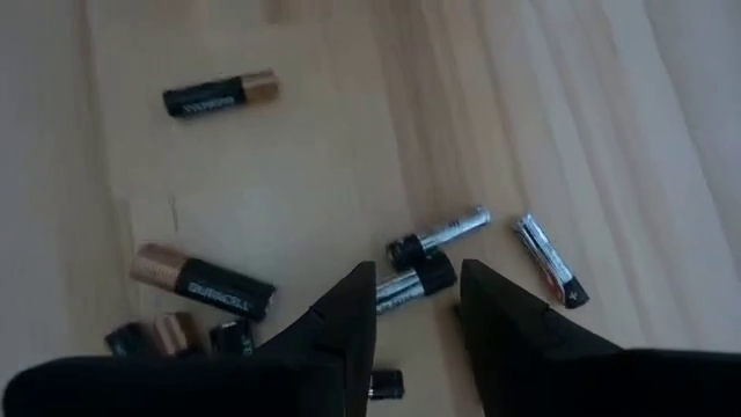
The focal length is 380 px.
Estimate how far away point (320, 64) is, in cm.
16.0
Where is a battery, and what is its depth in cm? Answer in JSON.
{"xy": [408, 250], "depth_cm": 14.5}
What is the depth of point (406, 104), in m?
0.162
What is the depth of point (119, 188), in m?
0.142
